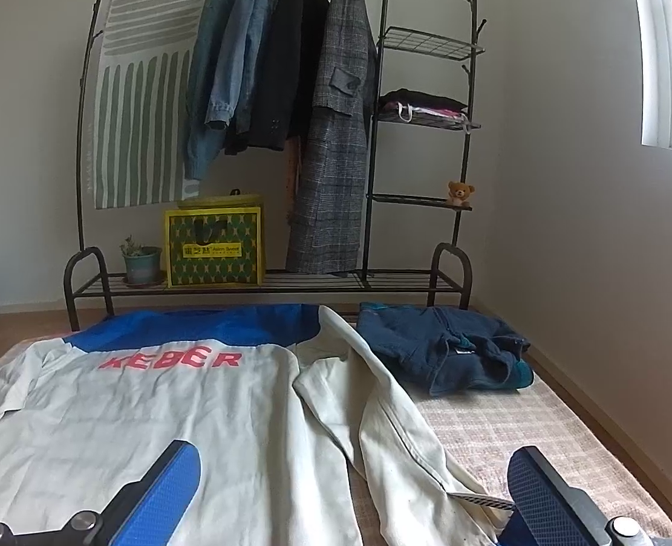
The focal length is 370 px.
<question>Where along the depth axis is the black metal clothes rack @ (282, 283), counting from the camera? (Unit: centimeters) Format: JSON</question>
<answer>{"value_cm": 131.8}</answer>
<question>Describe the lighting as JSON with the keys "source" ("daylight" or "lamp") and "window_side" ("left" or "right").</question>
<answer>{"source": "daylight", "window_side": "right"}</answer>
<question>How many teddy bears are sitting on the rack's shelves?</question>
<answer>There is one teddy bear on the shelves.</answer>
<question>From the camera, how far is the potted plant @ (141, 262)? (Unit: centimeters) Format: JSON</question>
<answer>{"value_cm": 120.1}</answer>
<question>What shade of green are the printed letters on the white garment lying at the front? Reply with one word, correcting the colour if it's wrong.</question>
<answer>Red</answer>
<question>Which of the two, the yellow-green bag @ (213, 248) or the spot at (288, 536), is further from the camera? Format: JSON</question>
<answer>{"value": "yellow-green bag @ (213, 248)"}</answer>
